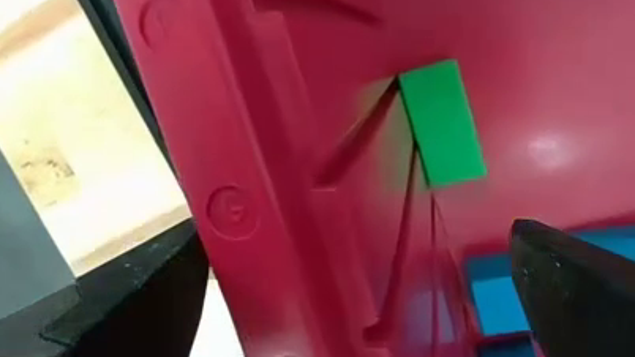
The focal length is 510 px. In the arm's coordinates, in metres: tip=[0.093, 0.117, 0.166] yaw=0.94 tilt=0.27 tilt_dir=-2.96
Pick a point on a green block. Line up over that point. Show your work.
Green block: at (439, 122)
Going straight down, the gripper lands at: (397, 133)
Error right in the image ≈ 0.022 m
Error up in the image ≈ 0.009 m
Image right, in the arm's axes = (cos(yaw), sin(yaw)) = (cos(0.94), sin(0.94)) = (0.590, 0.808)
Image up, in the arm's axes = (-sin(yaw), cos(yaw)) = (-0.808, 0.590)
Move = error right · image right + error up · image up = 0.022 · (0.590, 0.808) + 0.009 · (-0.808, 0.590) = (0.006, 0.023) m
New position = tip + move = (0.093, 0.117) + (0.006, 0.023) = (0.099, 0.140) m
Length of the move = √(0.006² + 0.023²) = 0.024 m
Already lined up (within 0.02 m)? 0.024 ≥ 0.02, so no
